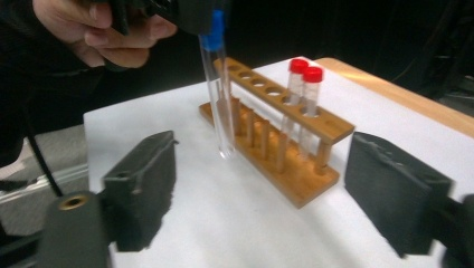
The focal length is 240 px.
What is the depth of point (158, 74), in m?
1.235
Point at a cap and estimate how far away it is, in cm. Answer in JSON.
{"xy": [313, 72], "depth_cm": 24.0}
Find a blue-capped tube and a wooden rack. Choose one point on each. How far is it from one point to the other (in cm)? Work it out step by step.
Blue-capped tube: at (211, 41), depth: about 13.7 cm
Wooden rack: at (303, 176), depth: about 28.6 cm
Difference across the image: about 13.9 cm
Depth difference = 28.6 - 13.7 = 14.9 cm
Total distance = sqrt(difference across the image^2 + depth difference^2) = sqrt(13.9^2 + 14.9^2) = 20.4 cm
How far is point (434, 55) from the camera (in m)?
1.293
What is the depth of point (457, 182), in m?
0.287
